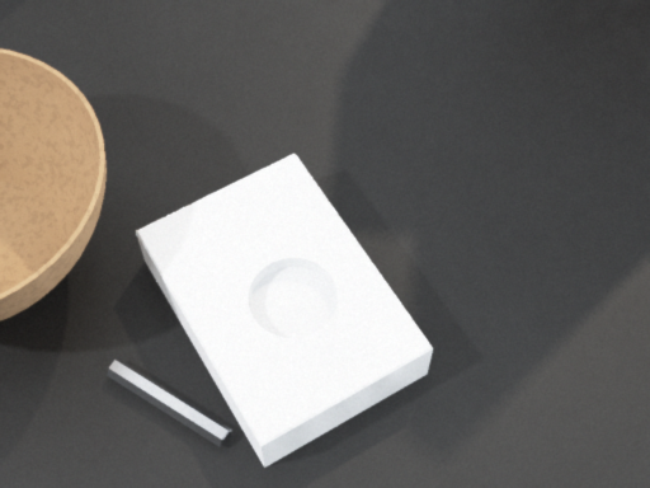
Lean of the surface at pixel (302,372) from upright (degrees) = 90
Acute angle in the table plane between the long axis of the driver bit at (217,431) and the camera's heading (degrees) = 58
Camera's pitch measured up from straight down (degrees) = 30
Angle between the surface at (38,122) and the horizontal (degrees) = 62
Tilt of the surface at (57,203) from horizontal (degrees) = 49
